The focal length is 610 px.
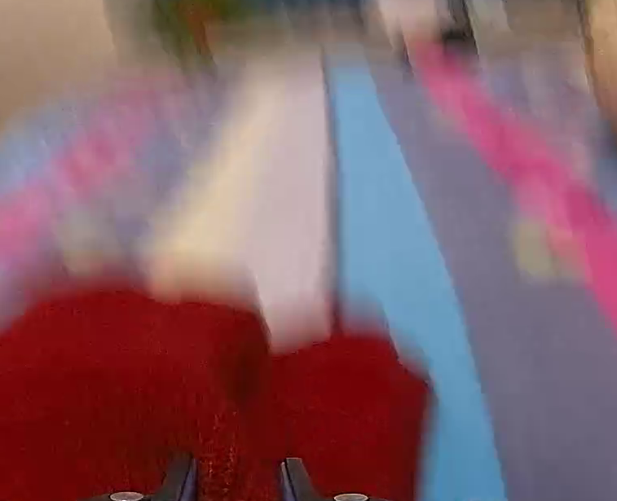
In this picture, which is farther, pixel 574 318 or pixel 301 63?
pixel 301 63

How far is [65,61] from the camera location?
6.891 ft

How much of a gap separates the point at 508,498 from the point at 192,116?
116.5 cm

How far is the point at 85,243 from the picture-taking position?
0.711 metres

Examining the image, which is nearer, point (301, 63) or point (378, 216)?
point (378, 216)

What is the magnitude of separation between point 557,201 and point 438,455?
450mm

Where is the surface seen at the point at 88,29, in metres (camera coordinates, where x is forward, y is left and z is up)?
(2.059, 0.785, 0.838)

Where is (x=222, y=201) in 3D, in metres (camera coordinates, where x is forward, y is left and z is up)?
(0.781, 0.110, 0.064)

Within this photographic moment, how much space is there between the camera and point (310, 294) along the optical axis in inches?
20.99

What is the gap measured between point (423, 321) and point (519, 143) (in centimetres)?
54.5

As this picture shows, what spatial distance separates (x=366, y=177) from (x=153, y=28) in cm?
197.5

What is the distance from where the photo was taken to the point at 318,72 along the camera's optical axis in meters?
1.605

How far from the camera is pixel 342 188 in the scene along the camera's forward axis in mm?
776

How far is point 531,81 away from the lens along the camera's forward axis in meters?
1.346

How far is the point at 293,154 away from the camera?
36.83 inches

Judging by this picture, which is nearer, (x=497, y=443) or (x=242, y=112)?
(x=497, y=443)

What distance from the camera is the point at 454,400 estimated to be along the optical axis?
0.381m
